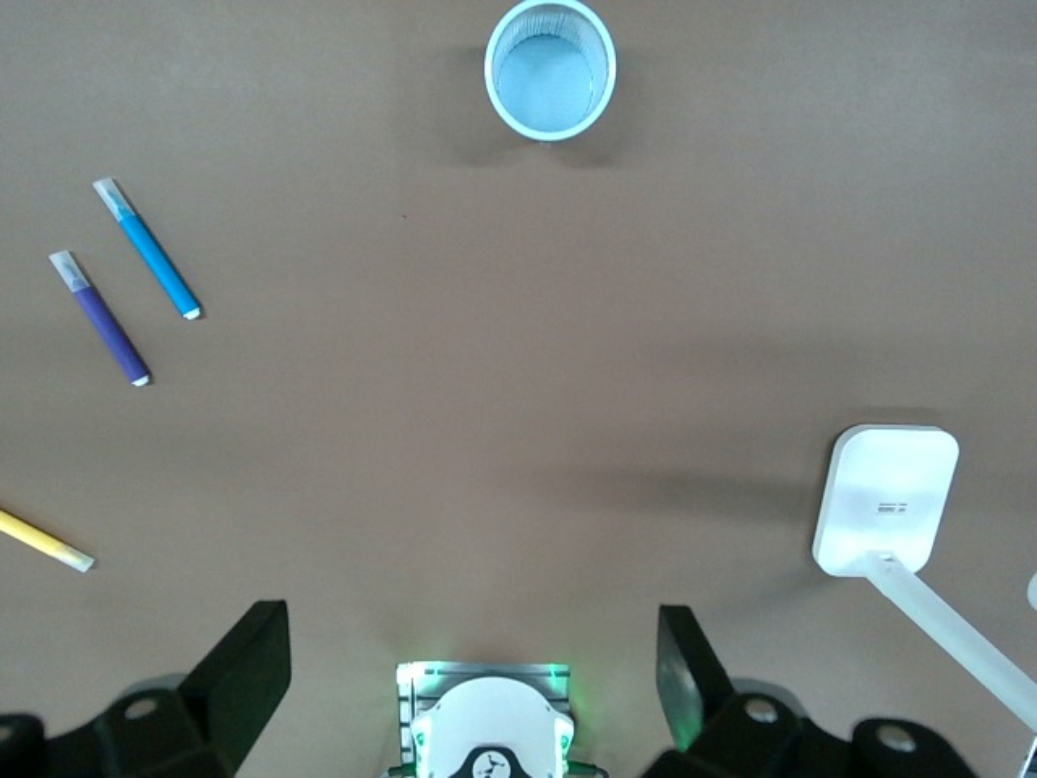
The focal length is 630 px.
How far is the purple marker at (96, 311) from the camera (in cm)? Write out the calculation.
Actual size ≈ 13.4 cm
Edges: (58, 254), (145, 384)
Size in pixels = √((145 − 58)² + (384 − 254)²) = 156 px
Depth = focal length × actual size ÷ size in pixels = 630 × 13.4 ÷ 156 = 54.1 cm
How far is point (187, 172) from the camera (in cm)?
53.4
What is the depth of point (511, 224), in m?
0.551
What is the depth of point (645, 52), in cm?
50.8
